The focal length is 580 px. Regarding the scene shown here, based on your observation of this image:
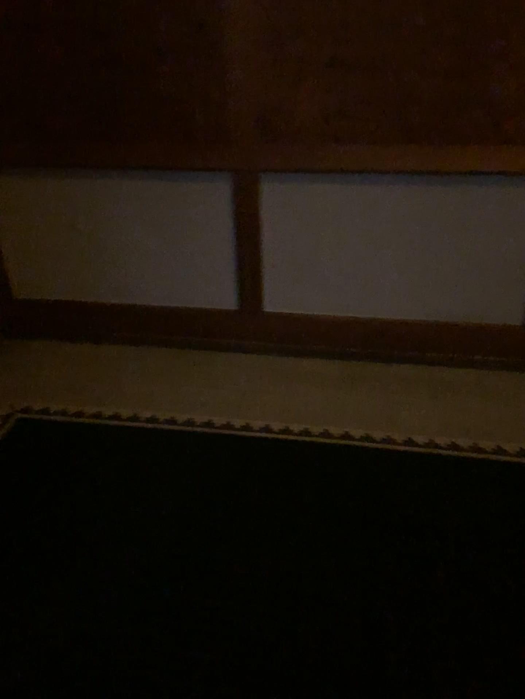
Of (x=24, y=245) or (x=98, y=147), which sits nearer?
(x=98, y=147)

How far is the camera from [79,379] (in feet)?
8.75

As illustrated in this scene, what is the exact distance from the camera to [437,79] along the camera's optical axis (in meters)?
2.12

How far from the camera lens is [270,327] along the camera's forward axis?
278cm

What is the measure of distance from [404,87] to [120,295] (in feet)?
5.18

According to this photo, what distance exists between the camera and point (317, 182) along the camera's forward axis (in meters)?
2.41

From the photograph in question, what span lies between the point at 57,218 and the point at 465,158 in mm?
1798

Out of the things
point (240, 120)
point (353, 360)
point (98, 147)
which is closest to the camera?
point (240, 120)

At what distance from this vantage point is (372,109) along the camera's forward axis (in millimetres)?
2213

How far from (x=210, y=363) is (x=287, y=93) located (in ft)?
4.04

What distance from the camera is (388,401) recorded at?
2.46m

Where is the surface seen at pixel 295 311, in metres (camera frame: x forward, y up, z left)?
(2.73, 0.14, -0.16)

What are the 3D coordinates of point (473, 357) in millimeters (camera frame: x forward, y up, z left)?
(2646, -72, -959)

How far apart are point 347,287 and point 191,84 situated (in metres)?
1.06

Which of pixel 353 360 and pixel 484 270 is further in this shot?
pixel 353 360

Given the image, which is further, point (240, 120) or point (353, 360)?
point (353, 360)

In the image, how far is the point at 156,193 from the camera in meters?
2.57

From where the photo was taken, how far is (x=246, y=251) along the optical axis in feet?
8.52

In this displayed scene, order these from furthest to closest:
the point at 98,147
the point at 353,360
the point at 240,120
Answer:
the point at 353,360, the point at 98,147, the point at 240,120

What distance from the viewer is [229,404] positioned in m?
2.48

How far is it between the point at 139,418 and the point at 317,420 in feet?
2.39

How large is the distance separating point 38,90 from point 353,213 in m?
1.39

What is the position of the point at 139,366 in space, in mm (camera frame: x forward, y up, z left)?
(2762, -114, 576)
